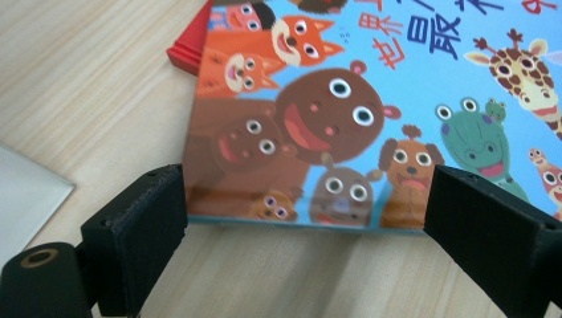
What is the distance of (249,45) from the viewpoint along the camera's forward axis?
0.116 metres

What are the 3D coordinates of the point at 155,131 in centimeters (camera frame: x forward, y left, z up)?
(14.5, 6.3, 1.4)

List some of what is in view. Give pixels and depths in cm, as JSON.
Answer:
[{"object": "red book", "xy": [188, 51], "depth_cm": 15.2}]

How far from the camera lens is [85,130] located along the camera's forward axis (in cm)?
14.1

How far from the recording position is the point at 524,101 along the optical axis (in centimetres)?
12.6

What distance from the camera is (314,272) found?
0.436 feet

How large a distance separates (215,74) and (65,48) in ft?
0.352

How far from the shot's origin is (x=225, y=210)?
9.5cm

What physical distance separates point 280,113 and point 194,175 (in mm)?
37

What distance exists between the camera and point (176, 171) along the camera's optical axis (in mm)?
83

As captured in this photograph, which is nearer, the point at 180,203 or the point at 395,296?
the point at 180,203

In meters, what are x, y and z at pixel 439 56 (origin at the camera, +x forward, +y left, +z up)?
(0.128, -0.071, 0.046)

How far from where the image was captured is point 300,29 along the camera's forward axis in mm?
123

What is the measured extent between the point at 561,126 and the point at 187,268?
0.174 m

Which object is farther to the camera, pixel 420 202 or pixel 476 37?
pixel 476 37

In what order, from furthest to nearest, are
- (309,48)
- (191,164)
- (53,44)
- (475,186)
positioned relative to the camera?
(53,44)
(309,48)
(191,164)
(475,186)

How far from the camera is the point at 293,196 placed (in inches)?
3.82

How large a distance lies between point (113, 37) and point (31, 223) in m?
0.104
